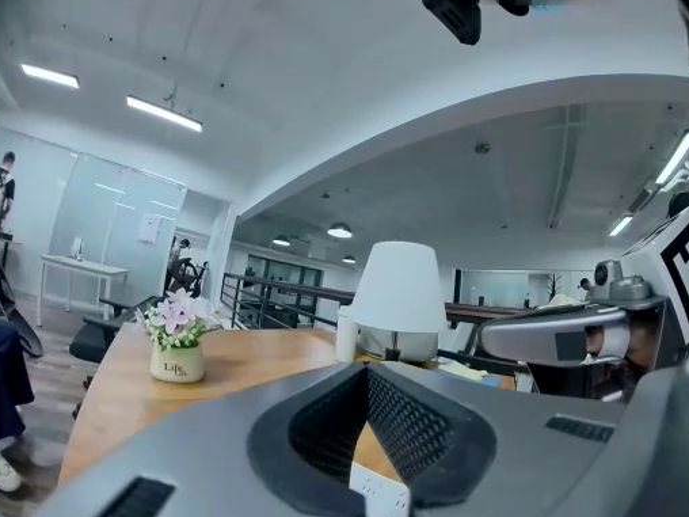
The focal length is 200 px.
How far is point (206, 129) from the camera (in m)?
2.72
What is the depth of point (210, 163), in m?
2.94
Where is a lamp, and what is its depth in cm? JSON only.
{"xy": [398, 297], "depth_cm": 36.1}
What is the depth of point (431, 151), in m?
2.72
